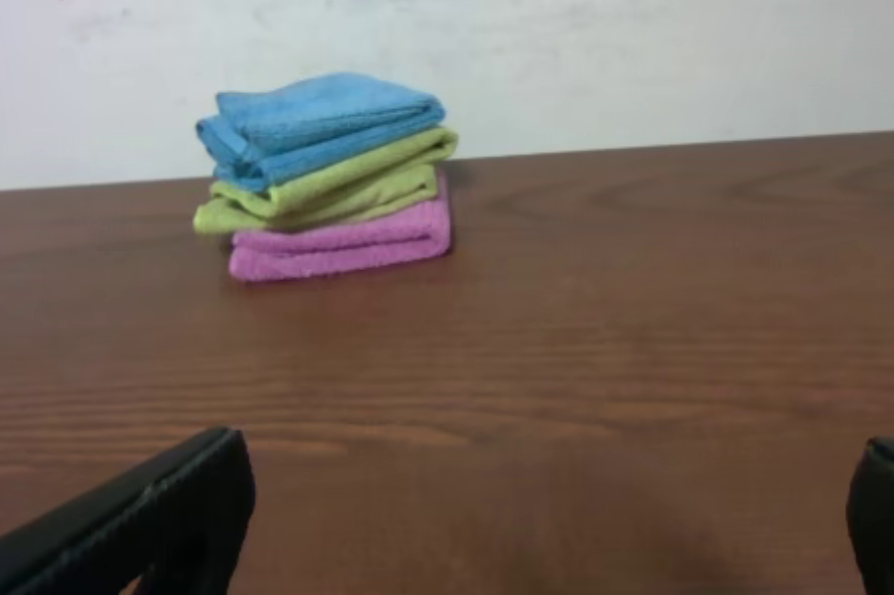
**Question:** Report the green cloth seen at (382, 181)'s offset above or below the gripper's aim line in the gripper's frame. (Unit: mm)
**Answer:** It's 106 mm down in the gripper's frame.

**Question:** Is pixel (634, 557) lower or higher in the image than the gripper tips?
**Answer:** In the image, pixel (634, 557) appears lower than the gripper tips.

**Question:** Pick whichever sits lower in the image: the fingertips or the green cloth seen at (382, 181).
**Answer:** In the image, the fingertips appear lower than the green cloth seen at (382, 181).

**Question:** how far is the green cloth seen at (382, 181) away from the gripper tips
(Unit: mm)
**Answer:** 412 mm in a straight line.

